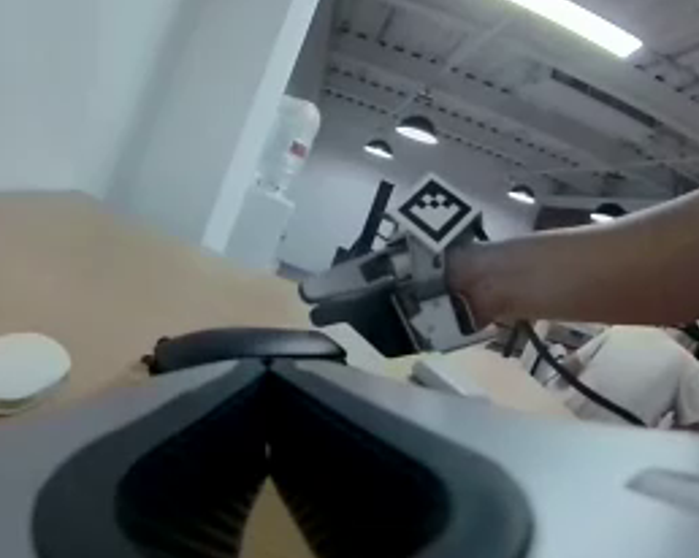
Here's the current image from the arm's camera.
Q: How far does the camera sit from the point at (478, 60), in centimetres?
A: Close to 329.3 cm.
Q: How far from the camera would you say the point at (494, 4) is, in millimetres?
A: Looks like 2545 mm.
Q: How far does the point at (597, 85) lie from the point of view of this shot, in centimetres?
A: The point at (597, 85) sits about 288.0 cm away.
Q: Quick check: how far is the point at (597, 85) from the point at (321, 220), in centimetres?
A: Close to 271.0 cm.
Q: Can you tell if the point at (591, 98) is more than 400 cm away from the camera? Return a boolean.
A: False
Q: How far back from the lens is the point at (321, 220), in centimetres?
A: Around 407.4 cm.
